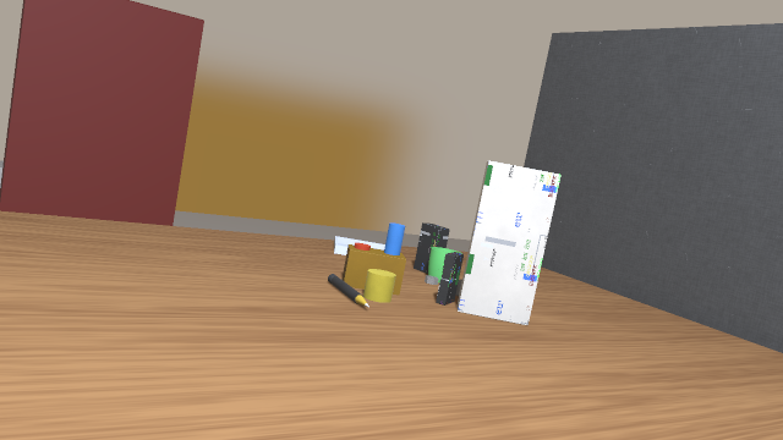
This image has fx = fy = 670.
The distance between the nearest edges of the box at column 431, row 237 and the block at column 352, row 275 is 16.2 cm.
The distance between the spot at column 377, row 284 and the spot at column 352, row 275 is 6.7 cm.
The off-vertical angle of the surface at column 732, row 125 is 0 deg.
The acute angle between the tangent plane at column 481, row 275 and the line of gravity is 0 deg.
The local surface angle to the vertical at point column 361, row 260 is 0 deg.
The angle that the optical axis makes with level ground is 7 deg.
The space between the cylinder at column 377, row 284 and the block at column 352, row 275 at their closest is 2.1 cm.
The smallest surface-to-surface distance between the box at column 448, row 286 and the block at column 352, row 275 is 5.3 cm.
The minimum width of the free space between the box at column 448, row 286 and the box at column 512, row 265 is 1.3 cm.
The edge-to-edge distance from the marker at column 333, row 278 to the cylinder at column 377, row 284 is 1.7 cm.
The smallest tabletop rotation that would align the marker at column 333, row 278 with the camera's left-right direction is 65 deg.
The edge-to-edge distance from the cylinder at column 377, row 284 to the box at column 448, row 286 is 7.3 cm.
